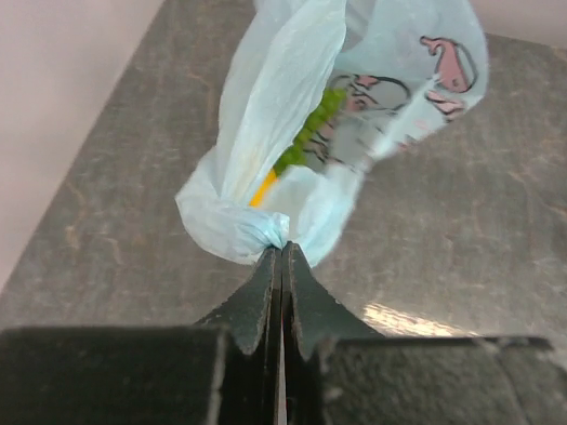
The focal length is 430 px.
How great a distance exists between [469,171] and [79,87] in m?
0.539

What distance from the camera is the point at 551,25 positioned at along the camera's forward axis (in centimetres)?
64.9

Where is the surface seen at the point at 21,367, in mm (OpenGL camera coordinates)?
(-20, -12, -32)

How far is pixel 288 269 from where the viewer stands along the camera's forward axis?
0.120 m

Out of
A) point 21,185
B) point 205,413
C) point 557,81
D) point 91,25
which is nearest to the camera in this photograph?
point 205,413

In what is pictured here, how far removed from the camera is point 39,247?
1.798 feet

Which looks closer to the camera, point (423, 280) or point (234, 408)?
point (234, 408)

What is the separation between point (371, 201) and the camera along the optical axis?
0.557 metres

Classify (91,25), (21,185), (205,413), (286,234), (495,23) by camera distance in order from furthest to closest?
(495,23)
(91,25)
(21,185)
(286,234)
(205,413)

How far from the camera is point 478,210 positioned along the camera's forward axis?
54.7 cm

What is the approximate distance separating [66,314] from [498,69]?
68.7cm

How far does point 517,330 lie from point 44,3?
661mm

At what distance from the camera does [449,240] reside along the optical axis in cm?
53.4

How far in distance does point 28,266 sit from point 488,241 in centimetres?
58.3

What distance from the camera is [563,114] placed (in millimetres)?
596

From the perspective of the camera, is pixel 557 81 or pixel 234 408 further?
pixel 557 81

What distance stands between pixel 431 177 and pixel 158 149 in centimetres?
37.7

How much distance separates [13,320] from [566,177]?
0.731m

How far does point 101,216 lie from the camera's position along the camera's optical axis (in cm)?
56.1

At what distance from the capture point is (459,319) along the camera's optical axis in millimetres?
499

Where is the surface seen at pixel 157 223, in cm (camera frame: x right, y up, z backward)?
(-16.4, -1.4, -55.5)

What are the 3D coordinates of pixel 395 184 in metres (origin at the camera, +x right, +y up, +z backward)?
(0.150, 0.038, -0.564)
